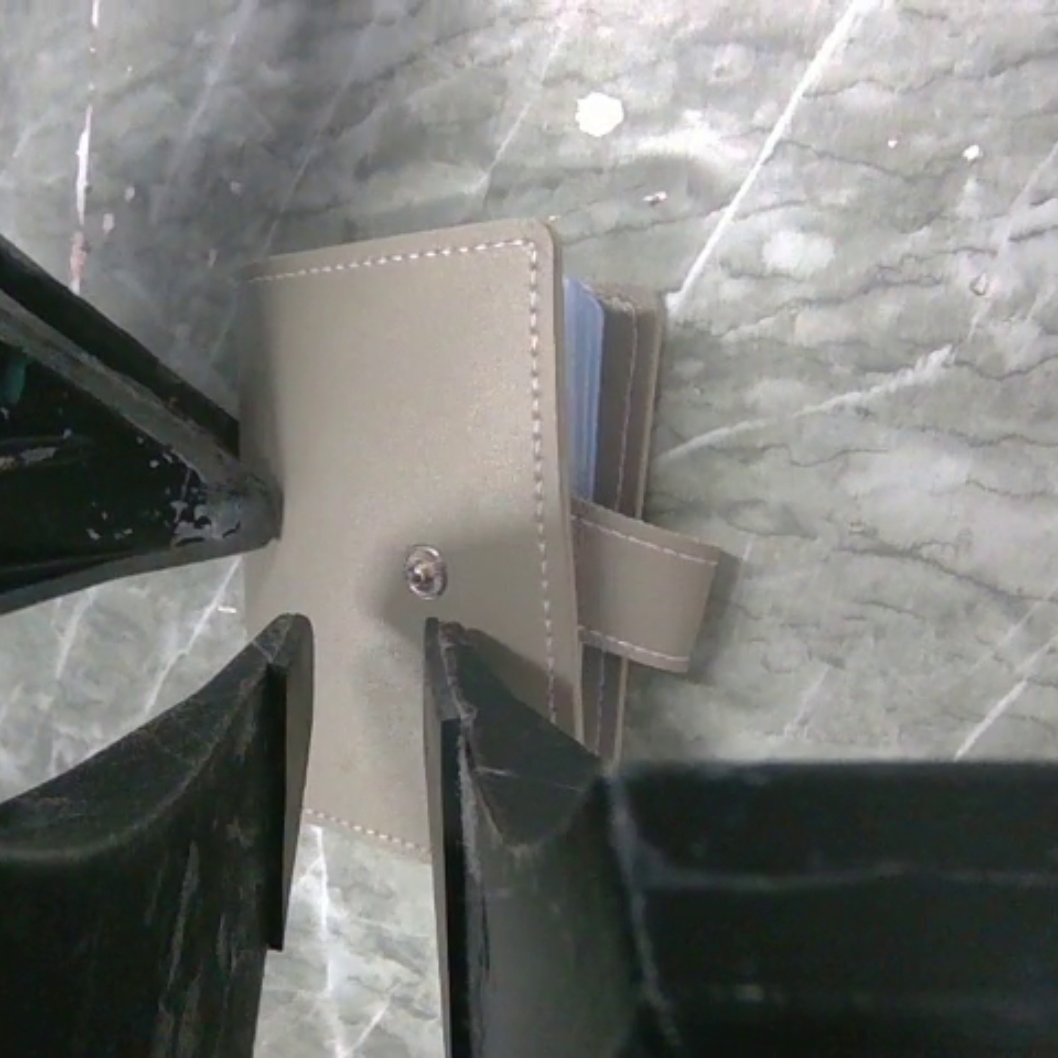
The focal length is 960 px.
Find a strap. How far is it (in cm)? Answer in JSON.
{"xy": [642, 567], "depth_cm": 14.8}
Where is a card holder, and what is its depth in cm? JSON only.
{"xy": [402, 375], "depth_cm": 15.0}
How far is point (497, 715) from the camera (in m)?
0.103
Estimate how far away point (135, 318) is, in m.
0.213
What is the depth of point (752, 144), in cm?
14.7
